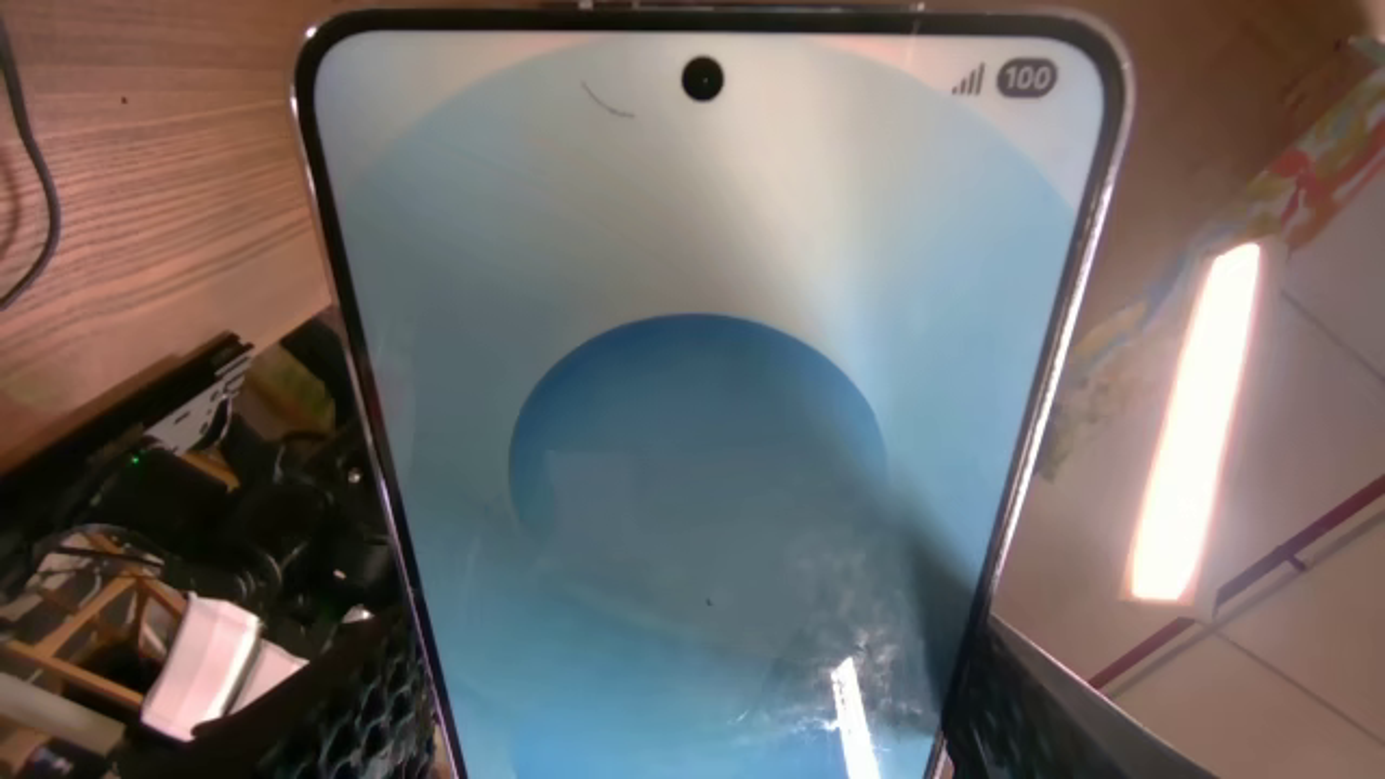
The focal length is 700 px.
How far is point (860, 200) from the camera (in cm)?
6.1
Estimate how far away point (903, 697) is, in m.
0.09
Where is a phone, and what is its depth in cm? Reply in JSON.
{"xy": [708, 228], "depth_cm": 6.3}
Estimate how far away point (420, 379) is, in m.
0.07
